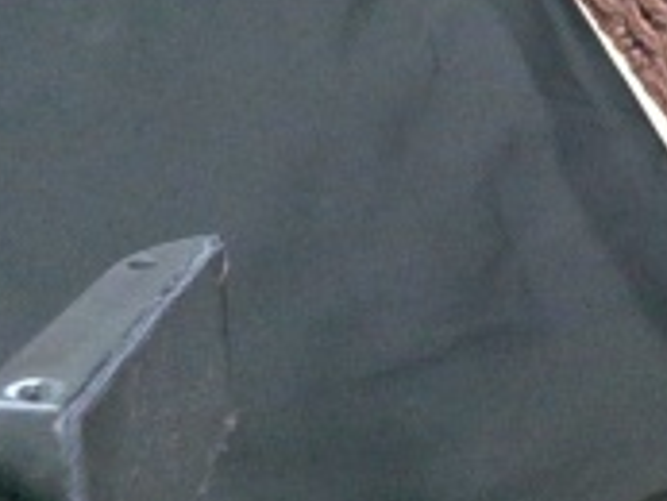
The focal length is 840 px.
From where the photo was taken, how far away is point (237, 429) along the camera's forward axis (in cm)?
19.5

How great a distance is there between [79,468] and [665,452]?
0.158 m

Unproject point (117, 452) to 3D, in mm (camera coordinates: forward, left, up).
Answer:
(74, 18, -17)

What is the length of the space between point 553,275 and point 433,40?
0.076 meters

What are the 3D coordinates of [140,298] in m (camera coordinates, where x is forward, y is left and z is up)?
(0.086, 0.019, -0.005)

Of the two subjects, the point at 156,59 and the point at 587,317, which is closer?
the point at 587,317

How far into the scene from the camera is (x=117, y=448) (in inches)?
2.92

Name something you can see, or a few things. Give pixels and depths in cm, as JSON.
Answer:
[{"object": "cloth", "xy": [267, 125], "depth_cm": 22.4}]

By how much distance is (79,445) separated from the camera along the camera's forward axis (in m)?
0.068

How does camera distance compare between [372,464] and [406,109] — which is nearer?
[372,464]

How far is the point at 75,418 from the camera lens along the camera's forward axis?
6.8cm

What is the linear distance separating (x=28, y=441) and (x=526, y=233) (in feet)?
0.537

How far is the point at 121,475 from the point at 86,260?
0.478 feet

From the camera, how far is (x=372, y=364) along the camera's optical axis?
0.199 metres

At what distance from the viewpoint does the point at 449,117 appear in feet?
0.732

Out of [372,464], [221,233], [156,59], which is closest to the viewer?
[372,464]

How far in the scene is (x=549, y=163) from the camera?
222mm

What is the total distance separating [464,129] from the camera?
0.222m
